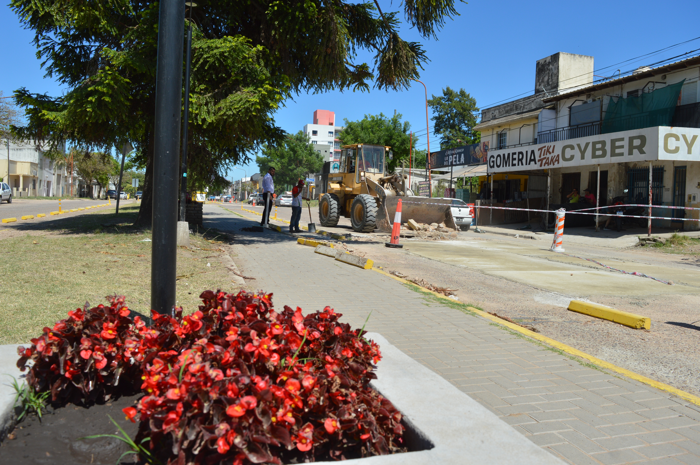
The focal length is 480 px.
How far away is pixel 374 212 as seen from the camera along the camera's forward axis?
16891 mm

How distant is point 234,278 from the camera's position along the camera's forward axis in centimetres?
722

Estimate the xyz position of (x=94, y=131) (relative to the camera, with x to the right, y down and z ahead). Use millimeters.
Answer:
(-6439, -2549, 12086)

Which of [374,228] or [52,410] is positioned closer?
[52,410]

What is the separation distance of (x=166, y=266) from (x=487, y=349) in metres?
2.96

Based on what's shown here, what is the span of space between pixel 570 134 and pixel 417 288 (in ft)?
75.9

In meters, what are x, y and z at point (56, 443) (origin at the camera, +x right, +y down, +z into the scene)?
(-1.30, 0.94, 2.13)

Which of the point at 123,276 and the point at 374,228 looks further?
the point at 374,228

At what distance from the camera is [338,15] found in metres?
12.8

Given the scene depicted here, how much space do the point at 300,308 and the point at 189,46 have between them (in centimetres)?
834

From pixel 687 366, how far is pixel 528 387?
74.0 inches

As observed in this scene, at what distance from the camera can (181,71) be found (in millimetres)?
3039

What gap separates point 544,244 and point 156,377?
17.6 metres

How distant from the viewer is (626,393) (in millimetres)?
3600

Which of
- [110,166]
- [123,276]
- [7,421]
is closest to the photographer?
[7,421]

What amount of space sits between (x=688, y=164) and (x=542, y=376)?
20.2 m

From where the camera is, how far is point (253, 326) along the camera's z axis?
8.10 feet

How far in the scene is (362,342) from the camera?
2.69 metres

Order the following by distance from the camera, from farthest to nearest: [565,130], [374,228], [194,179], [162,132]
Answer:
1. [565,130]
2. [374,228]
3. [194,179]
4. [162,132]

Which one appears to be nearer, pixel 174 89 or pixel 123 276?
pixel 174 89

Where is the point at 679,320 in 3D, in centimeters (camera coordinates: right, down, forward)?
(416, 111, 606)

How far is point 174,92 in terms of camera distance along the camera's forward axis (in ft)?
10.3

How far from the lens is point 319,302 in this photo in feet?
19.7
